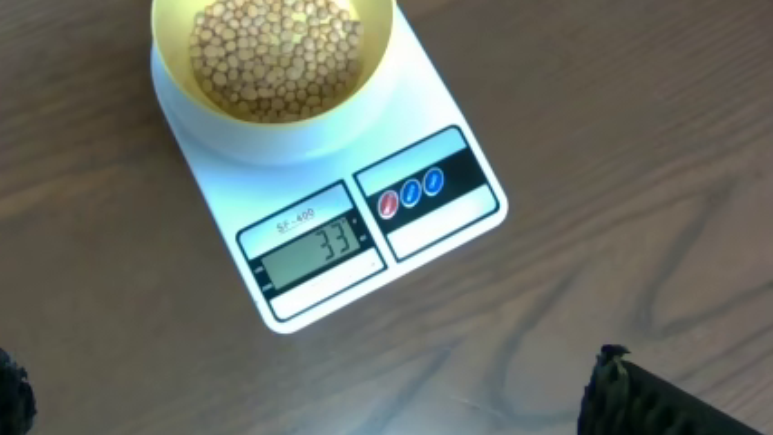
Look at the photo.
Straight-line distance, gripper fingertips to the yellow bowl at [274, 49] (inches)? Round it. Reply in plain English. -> The gap from the gripper tips to the yellow bowl at [274, 49] is around 10 inches.
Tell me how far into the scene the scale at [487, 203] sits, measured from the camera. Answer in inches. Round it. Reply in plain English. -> The scale at [487, 203] lies at roughly 13 inches from the camera.
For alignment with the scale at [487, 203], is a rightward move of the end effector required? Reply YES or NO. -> YES
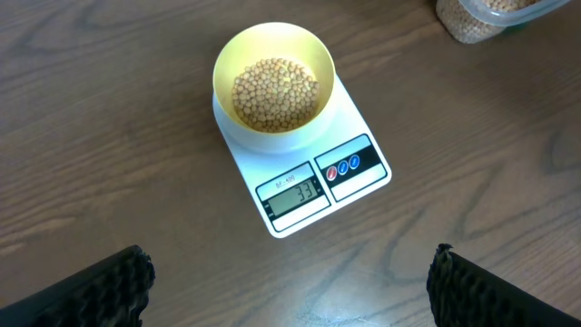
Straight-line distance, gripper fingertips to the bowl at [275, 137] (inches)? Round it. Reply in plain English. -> The gap from the gripper tips to the bowl is around 8 inches.
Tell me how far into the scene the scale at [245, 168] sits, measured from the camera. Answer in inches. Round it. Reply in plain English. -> The scale lies at roughly 13 inches from the camera.
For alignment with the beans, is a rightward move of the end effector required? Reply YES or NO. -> NO
